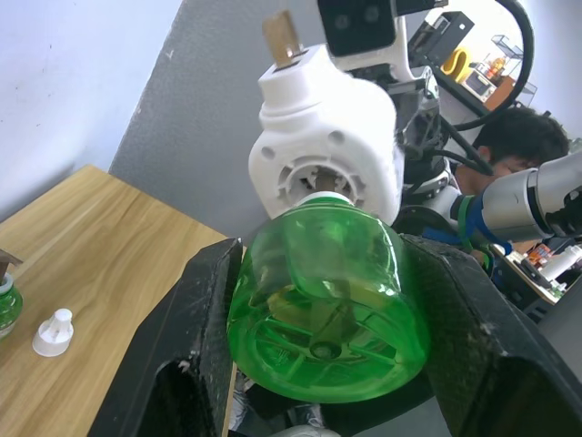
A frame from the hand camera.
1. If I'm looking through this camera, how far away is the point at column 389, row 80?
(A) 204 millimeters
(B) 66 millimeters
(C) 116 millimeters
A
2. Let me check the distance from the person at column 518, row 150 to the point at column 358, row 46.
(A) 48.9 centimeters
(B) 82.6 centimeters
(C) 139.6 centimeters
B
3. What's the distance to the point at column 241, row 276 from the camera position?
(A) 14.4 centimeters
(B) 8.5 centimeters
B
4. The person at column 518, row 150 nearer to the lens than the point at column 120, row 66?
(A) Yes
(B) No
B
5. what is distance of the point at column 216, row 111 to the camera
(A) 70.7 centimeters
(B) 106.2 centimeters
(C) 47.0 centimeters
A
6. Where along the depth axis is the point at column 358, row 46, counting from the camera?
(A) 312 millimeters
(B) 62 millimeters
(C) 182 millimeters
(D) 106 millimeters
C
